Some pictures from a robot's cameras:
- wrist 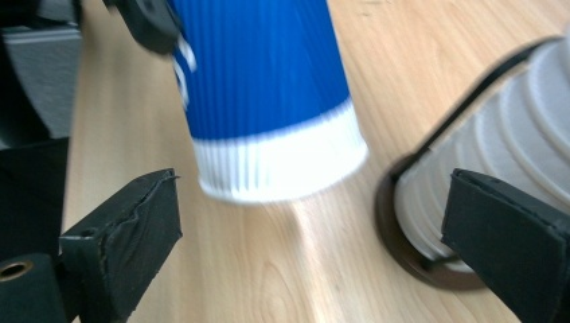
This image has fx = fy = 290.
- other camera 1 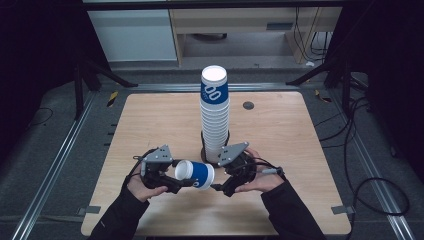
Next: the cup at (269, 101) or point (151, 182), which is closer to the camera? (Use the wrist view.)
That would be point (151, 182).
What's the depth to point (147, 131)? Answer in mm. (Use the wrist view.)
Roughly 238 mm from the viewpoint.
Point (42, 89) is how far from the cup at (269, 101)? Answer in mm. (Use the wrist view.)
Somewhere around 1222 mm.
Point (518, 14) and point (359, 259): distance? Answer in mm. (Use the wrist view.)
Around 376 mm, point to point.
